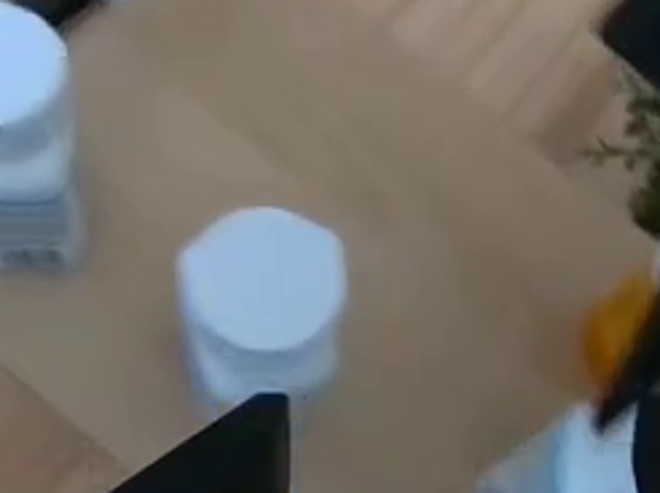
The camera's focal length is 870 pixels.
Width-wise, the round white cap at (x=261, y=263) comes in at 1.6 inches.
Looking through the camera, the round white cap at (x=261, y=263) is about 8.7 inches away.
